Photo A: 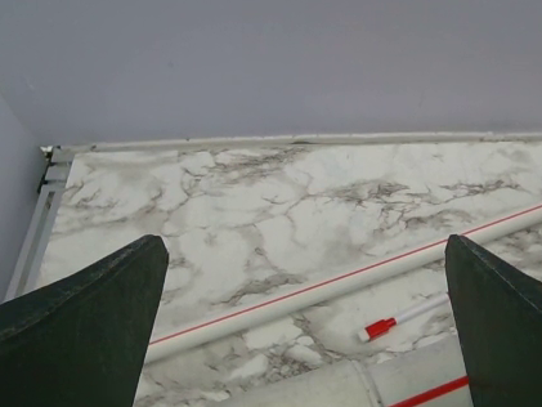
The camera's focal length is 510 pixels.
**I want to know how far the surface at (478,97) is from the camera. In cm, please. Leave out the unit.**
61.4

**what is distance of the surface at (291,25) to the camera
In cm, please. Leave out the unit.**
54.2

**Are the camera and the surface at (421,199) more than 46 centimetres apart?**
yes

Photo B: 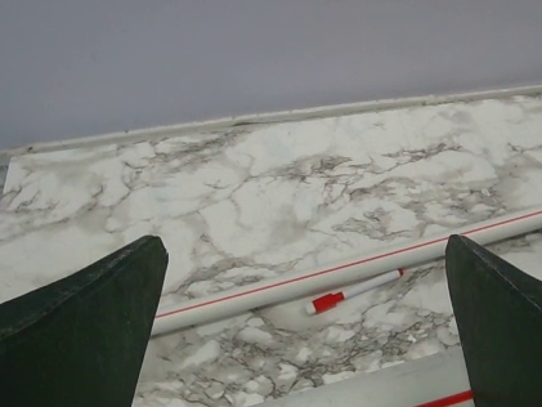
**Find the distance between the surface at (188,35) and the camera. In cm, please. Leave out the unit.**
57.0

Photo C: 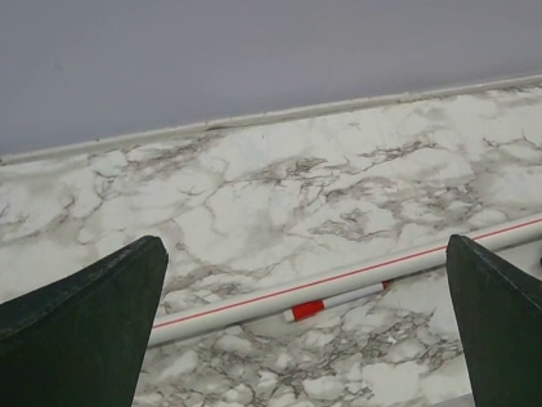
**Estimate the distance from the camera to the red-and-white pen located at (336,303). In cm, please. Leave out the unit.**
53.5

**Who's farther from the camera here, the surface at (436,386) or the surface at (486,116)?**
surface at (486,116)

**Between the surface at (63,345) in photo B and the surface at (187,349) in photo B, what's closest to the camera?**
surface at (63,345) in photo B

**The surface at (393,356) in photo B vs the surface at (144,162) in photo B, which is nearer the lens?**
surface at (393,356) in photo B

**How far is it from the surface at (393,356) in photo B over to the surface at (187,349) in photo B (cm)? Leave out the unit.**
21.0

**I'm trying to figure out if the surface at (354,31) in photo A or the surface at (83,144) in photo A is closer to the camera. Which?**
surface at (354,31) in photo A

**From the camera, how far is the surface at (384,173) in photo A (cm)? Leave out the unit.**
64.0

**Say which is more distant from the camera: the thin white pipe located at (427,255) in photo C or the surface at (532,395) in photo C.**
thin white pipe located at (427,255) in photo C

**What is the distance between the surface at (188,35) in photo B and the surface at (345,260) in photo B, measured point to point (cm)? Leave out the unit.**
30.6

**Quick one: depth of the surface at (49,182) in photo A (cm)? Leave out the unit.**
69.3

